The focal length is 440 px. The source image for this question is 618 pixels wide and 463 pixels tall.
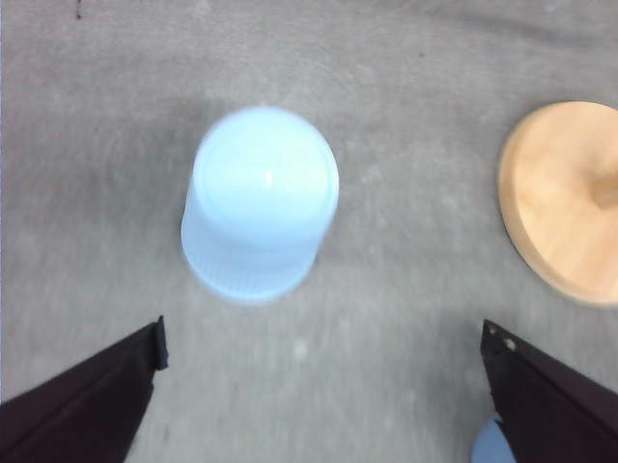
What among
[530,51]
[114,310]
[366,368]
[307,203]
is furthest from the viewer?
[530,51]

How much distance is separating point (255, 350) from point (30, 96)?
8.14 inches

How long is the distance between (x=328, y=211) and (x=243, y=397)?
142 mm

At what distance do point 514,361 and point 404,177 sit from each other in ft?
0.706

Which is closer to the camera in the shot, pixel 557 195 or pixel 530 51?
pixel 557 195

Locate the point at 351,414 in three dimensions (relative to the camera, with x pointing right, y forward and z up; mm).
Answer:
(19, 269, -112)

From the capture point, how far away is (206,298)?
266 mm

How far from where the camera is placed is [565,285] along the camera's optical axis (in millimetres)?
306

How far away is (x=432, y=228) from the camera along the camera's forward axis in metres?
0.304

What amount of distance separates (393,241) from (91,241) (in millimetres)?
188

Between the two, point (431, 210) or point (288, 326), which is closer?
point (288, 326)

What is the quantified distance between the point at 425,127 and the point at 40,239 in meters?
0.259

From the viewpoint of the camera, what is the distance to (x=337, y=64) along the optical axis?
0.314 m

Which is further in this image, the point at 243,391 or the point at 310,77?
the point at 310,77

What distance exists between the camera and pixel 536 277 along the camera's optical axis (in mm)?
312

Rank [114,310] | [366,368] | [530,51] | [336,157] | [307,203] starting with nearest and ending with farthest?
[307,203]
[114,310]
[366,368]
[336,157]
[530,51]

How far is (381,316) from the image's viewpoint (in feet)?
0.935

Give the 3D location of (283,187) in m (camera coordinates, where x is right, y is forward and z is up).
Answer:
(-0.015, 0.174, 0.017)

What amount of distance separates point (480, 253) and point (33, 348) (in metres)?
0.282

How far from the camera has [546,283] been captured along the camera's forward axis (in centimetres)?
31.2

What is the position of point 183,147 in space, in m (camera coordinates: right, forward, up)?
(-0.088, 0.281, 0.054)

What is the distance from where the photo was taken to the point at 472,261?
30.5 centimetres

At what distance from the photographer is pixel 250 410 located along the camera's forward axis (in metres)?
0.259
